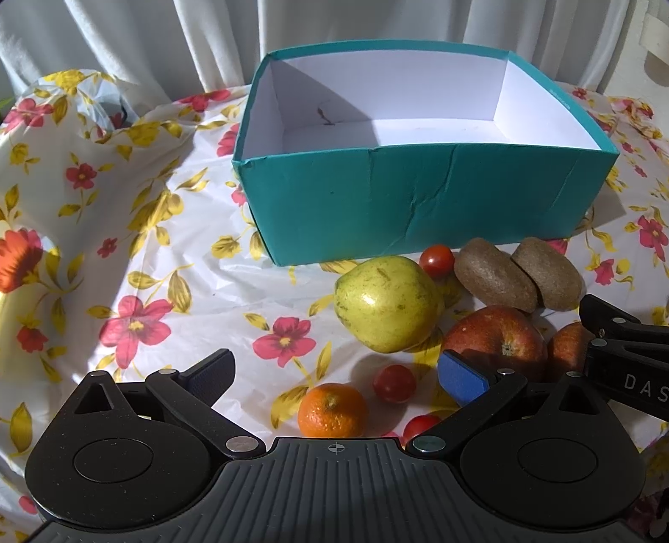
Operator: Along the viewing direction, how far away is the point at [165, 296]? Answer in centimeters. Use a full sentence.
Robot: In camera coordinates, the point at [165, 296] has a depth of 25.1 centimeters.
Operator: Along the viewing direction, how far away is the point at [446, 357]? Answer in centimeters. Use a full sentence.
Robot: In camera coordinates, the point at [446, 357] has a depth of 12.4 centimeters.
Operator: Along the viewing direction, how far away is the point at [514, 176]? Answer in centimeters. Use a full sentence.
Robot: In camera coordinates, the point at [514, 176] has a depth of 17.8 centimeters.
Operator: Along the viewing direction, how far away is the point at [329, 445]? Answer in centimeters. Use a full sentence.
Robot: In camera coordinates, the point at [329, 445] has a depth of 6.1 centimeters.
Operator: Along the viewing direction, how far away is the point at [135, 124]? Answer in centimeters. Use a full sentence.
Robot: In camera coordinates, the point at [135, 124] has a depth of 37.3 centimeters.
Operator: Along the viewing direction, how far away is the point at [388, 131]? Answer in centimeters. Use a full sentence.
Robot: In camera coordinates, the point at [388, 131] has a depth of 34.4 centimeters.
